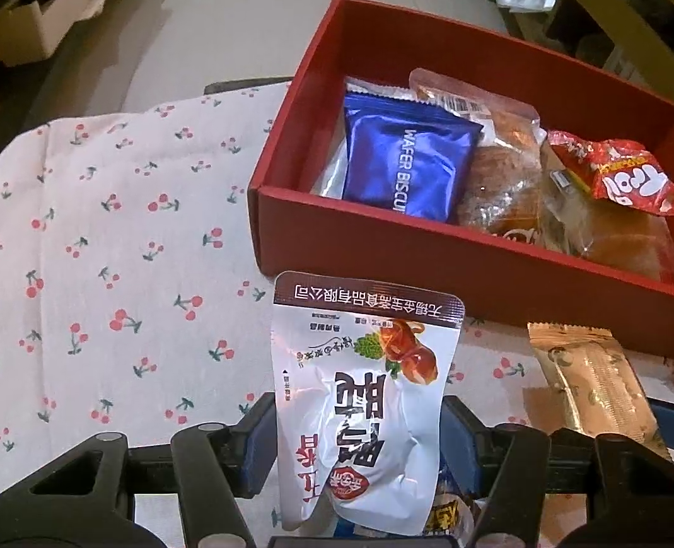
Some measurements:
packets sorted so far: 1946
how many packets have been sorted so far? 1946 packets have been sorted so far.
If you stretched a string from the spot at column 652, row 222 straight to the red snack bag at column 630, row 174, how long would it be? Reply in plain English. Straight line: 1.4 in.
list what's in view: open box, assorted snack packets, patterned cloth, black gripper
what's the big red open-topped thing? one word box
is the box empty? no, it has packets in it
Say the depth of the gold packet at column 592, row 384. Reply in plain English. 6.6 in from the camera.
